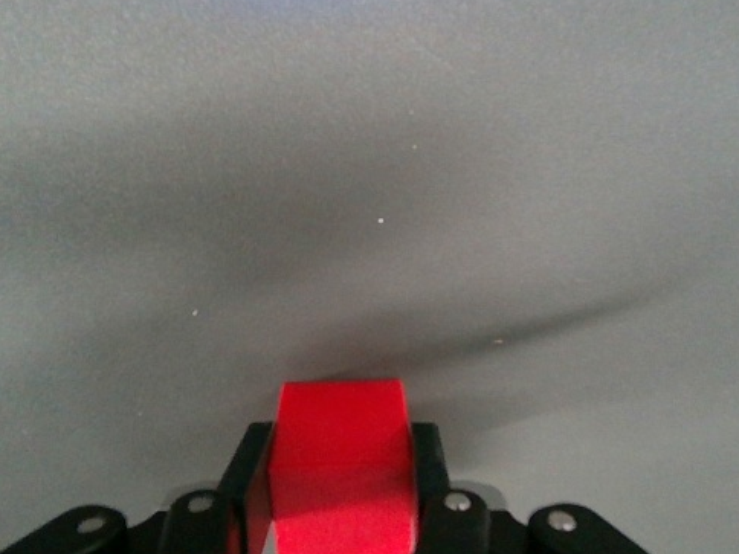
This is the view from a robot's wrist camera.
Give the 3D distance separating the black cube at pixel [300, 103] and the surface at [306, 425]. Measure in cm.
no black cube visible
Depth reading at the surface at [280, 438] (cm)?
14.8 cm
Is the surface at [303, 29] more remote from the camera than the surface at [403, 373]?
nope
